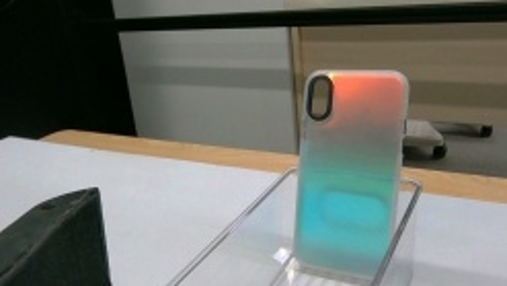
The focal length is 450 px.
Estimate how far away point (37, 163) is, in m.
0.607
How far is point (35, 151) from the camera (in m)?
0.647
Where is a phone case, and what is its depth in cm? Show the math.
Position in the image: (356, 99)
Endpoints: (337, 274), (358, 71)
Size in the image = sqrt((358 - 337)^2 + (274 - 71)^2) = 204 px
True size: about 14.7 cm
Distance = focal length * true size / size in the image = 450 * 14.7 / 204 = 32.4 cm
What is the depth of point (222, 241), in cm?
26.4
